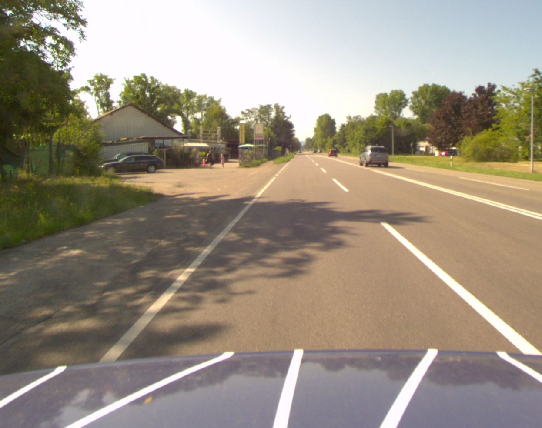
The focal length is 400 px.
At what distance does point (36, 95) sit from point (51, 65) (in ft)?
4.19

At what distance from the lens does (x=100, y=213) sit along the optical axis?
10.6m

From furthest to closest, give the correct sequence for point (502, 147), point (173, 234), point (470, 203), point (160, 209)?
point (502, 147), point (160, 209), point (470, 203), point (173, 234)

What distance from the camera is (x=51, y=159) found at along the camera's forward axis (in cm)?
2178

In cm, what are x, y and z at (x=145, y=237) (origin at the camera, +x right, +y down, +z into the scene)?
(-254, 41, 854)

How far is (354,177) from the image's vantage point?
67.9ft

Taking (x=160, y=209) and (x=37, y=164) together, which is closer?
(x=160, y=209)

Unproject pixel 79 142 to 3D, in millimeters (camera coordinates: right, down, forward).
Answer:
(-11729, -4549, 25125)

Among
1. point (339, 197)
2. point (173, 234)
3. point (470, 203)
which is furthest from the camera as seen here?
point (339, 197)

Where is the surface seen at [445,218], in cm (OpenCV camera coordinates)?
(398, 8, 879)

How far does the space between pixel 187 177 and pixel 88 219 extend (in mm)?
17465

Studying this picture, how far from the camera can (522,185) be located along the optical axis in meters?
16.2

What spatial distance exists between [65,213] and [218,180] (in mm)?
14793

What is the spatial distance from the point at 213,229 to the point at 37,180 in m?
15.4

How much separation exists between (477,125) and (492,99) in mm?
4053

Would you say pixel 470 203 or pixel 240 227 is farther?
pixel 470 203

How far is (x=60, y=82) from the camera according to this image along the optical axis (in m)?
13.8

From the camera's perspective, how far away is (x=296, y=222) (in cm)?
904

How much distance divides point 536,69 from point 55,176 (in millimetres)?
36554

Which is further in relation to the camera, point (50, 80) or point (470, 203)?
point (50, 80)

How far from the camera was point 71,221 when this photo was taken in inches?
372

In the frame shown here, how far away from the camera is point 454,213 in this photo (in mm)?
9309

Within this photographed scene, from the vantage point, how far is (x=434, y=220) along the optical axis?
864cm
